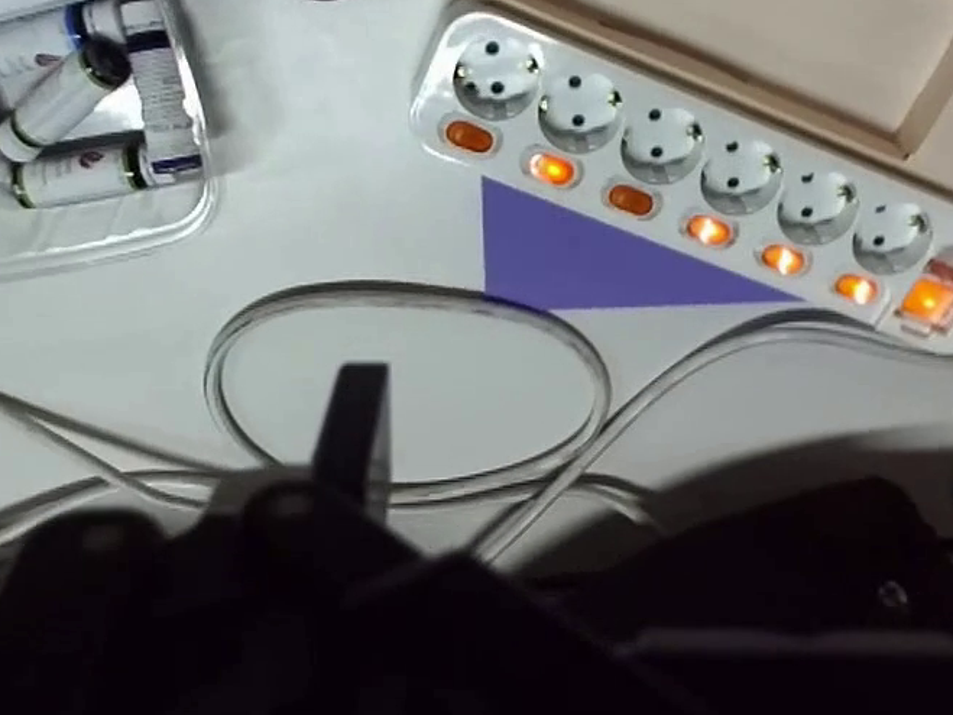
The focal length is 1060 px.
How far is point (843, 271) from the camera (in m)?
0.527
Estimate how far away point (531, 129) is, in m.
0.491
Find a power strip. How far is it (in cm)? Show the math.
Location: (543, 113)
Edges: (693, 256), (748, 119)
Apparent size = √((748 - 693)² + (256 - 119)²) = 148 px
Physical size ≈ 7.2 cm
Depth = focal length · physical size / apparent size = 1060 · 7.2 / 148 = 51.6 cm
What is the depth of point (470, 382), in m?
0.598
